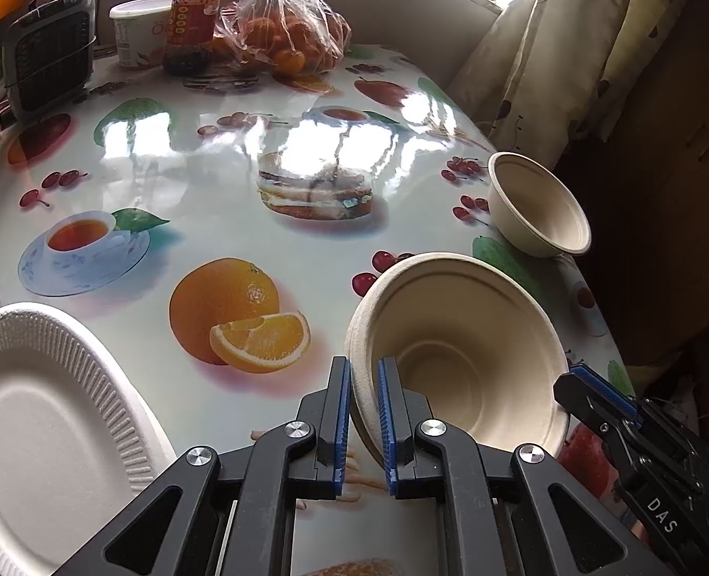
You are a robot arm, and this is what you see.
camera to the point at (449,91) distance pls 26.2 in.
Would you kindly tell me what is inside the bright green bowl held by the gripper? The bowl by the gripper is actually tan rather than bright green, and it is empty.
i need the depth for the point at (97,210) 6.6 in.
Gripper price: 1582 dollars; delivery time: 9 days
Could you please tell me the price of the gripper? 1582 dollars
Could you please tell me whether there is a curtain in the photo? Yes, a light-coloured curtain hangs at the upper right.
So how far away from us is the fruit-print tablecloth at (207,228) in this picture? 7.5 in.
Are the camera and the tan bowl at (459,352) less than 4.7 in apart? Answer yes or no. No.
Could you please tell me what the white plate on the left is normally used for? It is normally used for serving or holding food.
